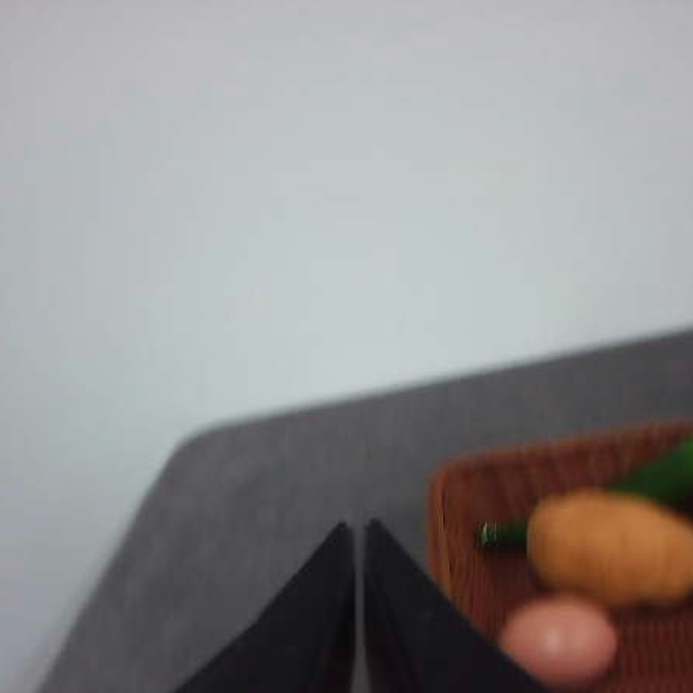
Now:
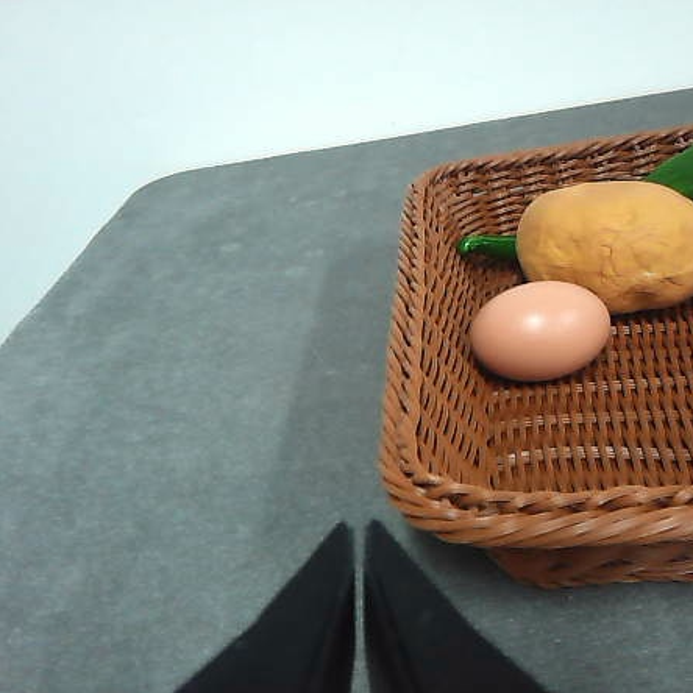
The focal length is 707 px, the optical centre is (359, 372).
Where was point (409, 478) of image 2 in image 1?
out of view
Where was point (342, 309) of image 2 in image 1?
hidden
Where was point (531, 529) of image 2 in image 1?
out of view
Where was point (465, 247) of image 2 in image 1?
[482, 542]
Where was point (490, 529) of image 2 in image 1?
out of view
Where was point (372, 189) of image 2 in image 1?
[390, 448]
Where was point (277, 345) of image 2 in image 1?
hidden
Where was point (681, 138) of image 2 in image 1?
[656, 436]
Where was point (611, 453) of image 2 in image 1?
out of view
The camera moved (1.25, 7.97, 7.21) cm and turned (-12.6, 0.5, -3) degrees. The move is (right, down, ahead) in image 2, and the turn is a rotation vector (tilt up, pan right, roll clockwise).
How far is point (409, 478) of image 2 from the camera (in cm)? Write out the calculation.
Match in image 1: out of view, so can't triangulate
Depth ≈ 21.1 cm
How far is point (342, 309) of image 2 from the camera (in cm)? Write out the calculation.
Match in image 1: hidden, so can't triangulate
Depth ≈ 43.0 cm
